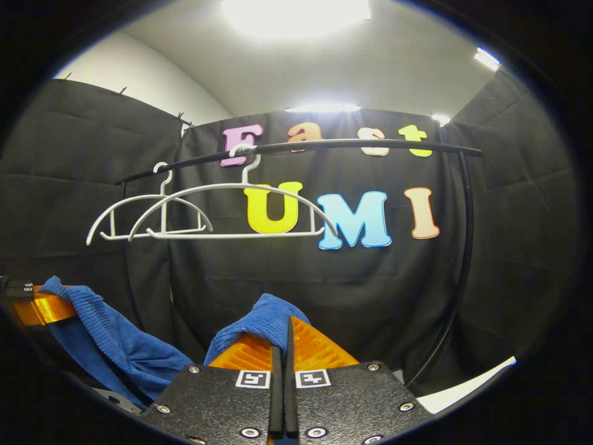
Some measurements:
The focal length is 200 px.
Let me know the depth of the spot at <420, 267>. The distance from the camera to the spot at <420, 267> is 80.9 cm.
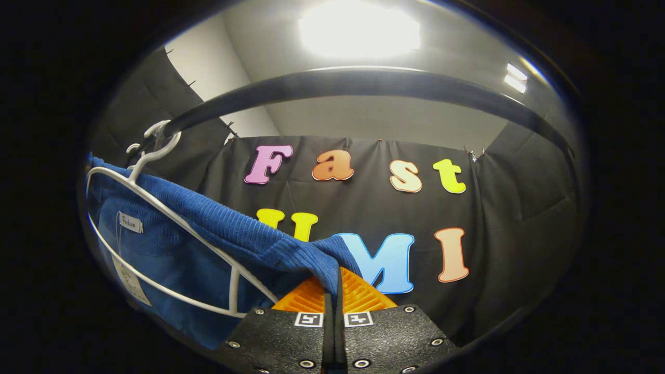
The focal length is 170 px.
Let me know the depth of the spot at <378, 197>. The distance from the camera to the spot at <378, 197> is 76.8 cm.
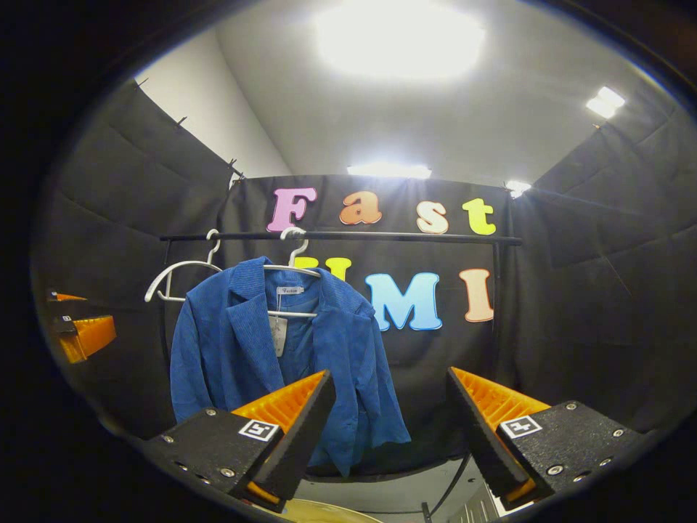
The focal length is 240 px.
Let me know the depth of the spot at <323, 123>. The distance from the camera to the spot at <323, 123> is 226.5 cm.
